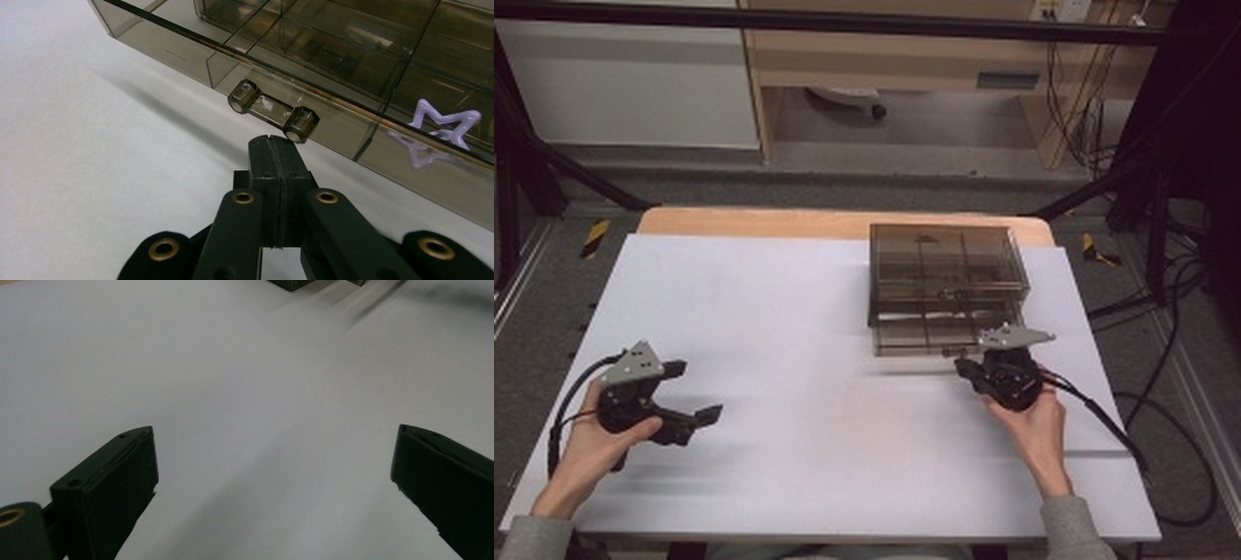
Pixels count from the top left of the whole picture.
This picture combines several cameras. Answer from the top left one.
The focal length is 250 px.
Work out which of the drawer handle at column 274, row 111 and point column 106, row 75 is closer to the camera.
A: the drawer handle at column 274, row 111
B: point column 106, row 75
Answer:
A
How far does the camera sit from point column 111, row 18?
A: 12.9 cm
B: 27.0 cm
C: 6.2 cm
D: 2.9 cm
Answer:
A
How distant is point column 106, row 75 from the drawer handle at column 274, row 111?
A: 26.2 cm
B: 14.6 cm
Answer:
B
